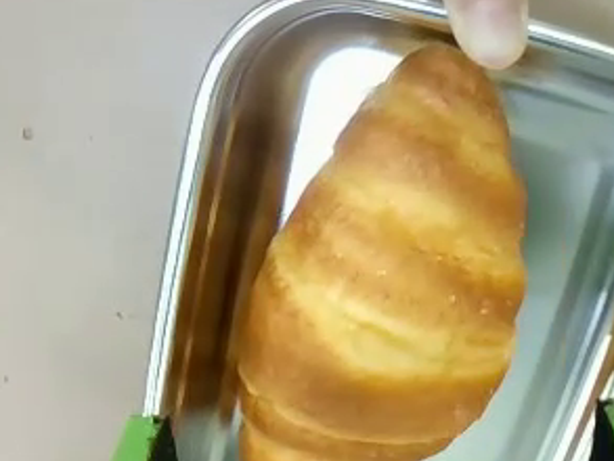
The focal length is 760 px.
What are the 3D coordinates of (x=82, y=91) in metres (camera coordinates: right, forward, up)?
(-0.065, 0.209, 0.040)

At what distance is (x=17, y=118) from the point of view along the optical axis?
0.704ft

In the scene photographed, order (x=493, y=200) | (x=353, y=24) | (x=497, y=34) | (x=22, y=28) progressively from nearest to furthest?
1. (x=497, y=34)
2. (x=493, y=200)
3. (x=353, y=24)
4. (x=22, y=28)

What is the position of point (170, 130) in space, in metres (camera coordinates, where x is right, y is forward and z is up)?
(-0.038, 0.209, 0.028)

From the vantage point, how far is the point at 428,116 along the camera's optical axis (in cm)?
15.2

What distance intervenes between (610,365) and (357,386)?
0.095 meters

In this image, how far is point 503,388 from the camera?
0.220m

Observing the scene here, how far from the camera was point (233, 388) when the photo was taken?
0.220 metres

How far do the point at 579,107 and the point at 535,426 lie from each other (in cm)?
9.9

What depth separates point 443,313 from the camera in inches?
5.83

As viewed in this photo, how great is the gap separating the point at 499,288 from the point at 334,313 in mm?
34

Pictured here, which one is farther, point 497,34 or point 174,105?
point 174,105

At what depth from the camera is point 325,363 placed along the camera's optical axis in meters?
0.151

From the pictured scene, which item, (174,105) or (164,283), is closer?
(164,283)

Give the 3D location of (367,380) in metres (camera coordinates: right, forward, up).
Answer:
(0.012, 0.150, -0.030)

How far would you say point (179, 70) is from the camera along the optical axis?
0.667 feet

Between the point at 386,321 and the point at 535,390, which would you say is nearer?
the point at 386,321

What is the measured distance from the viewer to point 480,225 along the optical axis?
5.91 inches

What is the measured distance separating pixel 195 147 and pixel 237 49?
0.022 m

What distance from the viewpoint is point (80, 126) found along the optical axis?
0.697 feet

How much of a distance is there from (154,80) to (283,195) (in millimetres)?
49

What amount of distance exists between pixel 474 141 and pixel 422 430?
6.2 centimetres

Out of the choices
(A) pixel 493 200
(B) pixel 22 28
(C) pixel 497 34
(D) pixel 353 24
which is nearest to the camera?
(C) pixel 497 34
